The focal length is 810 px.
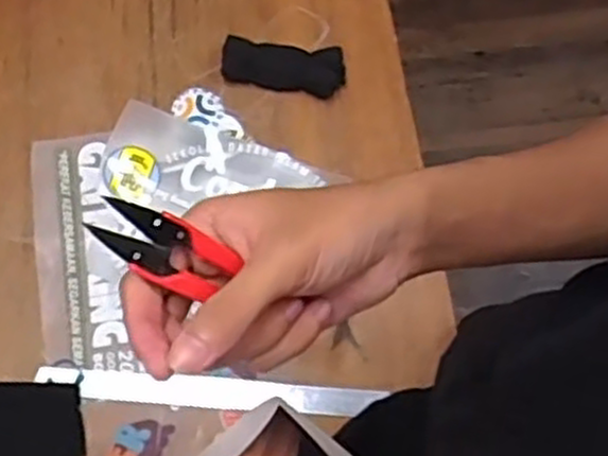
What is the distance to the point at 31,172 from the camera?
831 millimetres

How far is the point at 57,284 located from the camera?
2.604 feet

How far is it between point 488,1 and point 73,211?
1.344 metres

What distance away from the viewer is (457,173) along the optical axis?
1.292 feet

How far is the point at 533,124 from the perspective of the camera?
69.98 inches

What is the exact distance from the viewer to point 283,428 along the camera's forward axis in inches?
12.16

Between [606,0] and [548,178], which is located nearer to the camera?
[548,178]

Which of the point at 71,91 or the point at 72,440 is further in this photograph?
the point at 71,91

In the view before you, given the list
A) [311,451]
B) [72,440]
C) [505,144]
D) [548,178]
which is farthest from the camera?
[505,144]

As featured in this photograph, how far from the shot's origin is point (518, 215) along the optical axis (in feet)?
1.330

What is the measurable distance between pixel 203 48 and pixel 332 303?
0.583m

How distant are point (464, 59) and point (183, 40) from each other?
1.047 meters

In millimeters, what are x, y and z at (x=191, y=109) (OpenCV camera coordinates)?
(-120, -127, 867)

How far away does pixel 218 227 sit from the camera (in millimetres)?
349

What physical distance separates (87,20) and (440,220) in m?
0.643

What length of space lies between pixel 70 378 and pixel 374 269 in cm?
49.3

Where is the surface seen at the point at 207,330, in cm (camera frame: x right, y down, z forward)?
(-3.8, 4.0, 31.8)

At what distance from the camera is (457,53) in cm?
181.6

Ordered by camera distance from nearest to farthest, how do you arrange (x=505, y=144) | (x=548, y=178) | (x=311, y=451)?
1. (x=311, y=451)
2. (x=548, y=178)
3. (x=505, y=144)

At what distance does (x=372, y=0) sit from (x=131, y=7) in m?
0.273

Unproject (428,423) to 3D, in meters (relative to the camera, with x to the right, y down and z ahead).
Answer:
(0.114, 0.179, 0.742)

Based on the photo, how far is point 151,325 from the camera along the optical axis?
32.4 centimetres

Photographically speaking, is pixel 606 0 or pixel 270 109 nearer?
pixel 270 109
